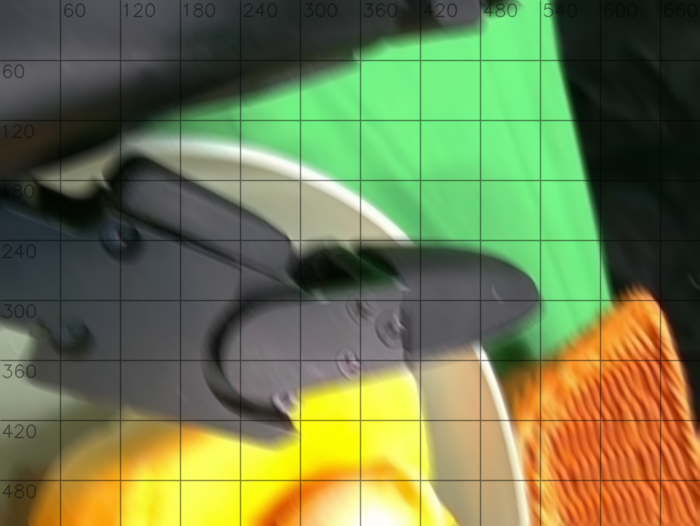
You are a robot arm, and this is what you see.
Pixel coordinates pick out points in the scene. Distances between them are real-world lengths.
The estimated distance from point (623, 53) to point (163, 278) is 70.7 cm.
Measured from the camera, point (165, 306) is 10.3 cm away.
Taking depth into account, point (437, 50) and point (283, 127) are 13.5 cm apart.
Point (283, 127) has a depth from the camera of 27.2 cm.
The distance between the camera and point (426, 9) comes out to 13.2 cm.
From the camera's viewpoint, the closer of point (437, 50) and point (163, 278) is point (163, 278).
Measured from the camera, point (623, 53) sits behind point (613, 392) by 32.3 cm.
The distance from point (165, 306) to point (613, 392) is 31.5 cm.
